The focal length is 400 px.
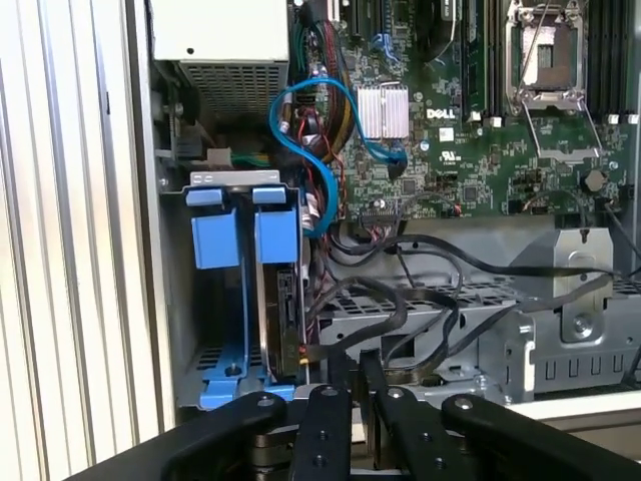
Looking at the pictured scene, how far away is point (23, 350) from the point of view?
330 millimetres

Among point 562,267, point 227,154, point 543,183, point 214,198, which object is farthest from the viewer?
point 543,183

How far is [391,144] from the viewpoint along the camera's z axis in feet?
1.13

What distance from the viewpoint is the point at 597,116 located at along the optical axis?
1.196 ft

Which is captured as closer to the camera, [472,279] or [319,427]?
[319,427]

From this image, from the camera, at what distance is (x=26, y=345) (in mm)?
330

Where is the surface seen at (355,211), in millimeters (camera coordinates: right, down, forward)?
(31, -30, 346)

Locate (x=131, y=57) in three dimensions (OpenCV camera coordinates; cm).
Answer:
(-8.5, -8.5, 17.7)

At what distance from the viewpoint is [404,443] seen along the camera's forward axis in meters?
0.08

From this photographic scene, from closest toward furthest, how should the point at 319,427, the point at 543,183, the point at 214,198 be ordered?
the point at 319,427 → the point at 214,198 → the point at 543,183

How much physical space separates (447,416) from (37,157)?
0.36 metres

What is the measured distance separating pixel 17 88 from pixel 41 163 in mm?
61

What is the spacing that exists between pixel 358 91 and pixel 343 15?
0.214 feet

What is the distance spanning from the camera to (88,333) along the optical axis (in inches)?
13.29

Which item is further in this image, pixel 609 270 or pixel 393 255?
pixel 393 255

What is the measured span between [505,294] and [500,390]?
0.297 ft

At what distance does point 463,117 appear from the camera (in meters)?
0.35

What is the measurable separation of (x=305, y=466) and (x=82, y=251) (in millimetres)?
327

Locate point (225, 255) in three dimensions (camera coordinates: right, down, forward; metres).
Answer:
(-0.047, 0.005, 0.200)

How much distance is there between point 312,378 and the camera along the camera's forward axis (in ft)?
0.69

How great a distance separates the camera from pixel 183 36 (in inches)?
7.09

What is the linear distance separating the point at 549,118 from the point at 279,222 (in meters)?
0.31

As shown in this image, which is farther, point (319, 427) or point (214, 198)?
point (214, 198)
